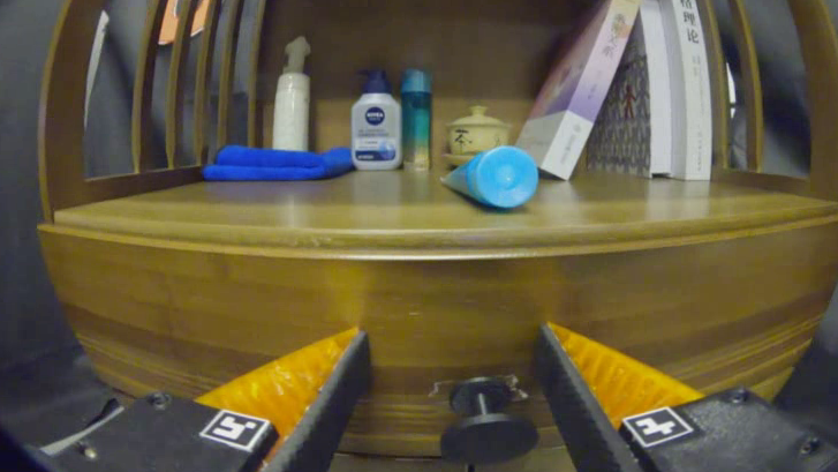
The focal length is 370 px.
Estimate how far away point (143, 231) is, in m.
0.132
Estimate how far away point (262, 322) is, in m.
0.131
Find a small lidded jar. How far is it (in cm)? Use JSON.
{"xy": [476, 132], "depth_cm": 41.0}
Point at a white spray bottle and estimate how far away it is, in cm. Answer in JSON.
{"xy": [292, 99], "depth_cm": 42.5}
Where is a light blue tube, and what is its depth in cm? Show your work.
Position in the image: (497, 179)
Edge pixels: (471, 199), (532, 157)
Span in pixels = √((532 − 471)² + (199 − 157)²) = 74 px
Actual span ≈ 3.8 cm
Distance = focal length × actual span / span in pixels = 370 × 3.8 / 74 = 19.0 cm
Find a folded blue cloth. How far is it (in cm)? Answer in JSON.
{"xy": [273, 164], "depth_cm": 33.5}
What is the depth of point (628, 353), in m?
0.140
